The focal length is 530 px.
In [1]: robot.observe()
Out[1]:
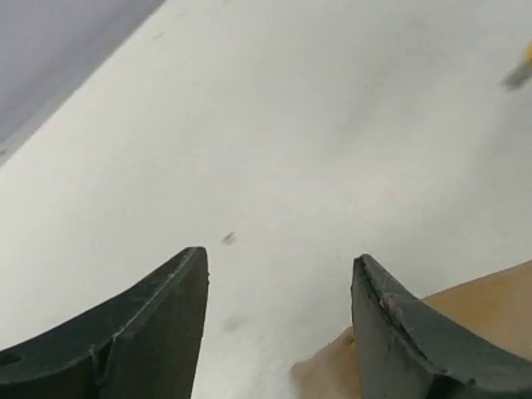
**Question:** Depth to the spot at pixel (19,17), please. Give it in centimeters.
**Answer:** roughly 43.2 centimeters

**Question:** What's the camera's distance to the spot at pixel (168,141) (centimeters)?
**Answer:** roughly 50.3 centimeters

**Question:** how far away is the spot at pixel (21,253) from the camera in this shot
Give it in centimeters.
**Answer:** roughly 45.1 centimeters

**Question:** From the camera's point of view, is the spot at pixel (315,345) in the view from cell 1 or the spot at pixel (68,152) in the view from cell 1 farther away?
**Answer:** the spot at pixel (68,152) in the view from cell 1

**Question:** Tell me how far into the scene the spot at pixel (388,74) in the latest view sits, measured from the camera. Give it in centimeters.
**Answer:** roughly 54.3 centimeters

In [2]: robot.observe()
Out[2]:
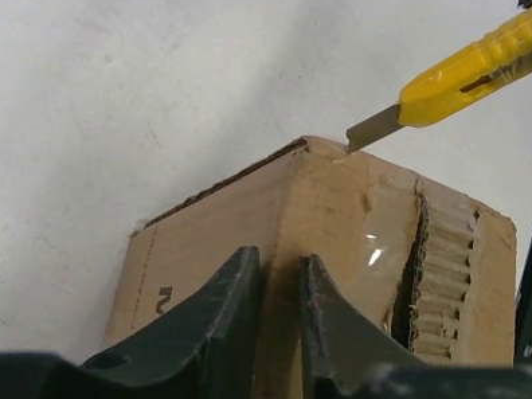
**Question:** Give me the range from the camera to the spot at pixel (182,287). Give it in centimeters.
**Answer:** roughly 20.9 centimeters

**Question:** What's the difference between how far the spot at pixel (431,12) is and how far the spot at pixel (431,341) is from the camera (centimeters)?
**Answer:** roughly 35.6 centimeters

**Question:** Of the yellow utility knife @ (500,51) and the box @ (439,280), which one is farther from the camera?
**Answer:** the box

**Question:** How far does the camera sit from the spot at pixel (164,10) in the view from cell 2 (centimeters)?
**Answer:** roughly 38.2 centimeters

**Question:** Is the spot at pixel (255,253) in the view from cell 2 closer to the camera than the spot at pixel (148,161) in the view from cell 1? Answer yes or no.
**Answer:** yes

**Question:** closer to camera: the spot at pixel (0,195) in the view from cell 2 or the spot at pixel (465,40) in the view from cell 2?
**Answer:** the spot at pixel (0,195) in the view from cell 2

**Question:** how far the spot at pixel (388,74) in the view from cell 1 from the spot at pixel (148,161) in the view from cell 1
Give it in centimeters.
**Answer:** roughly 25.9 centimeters

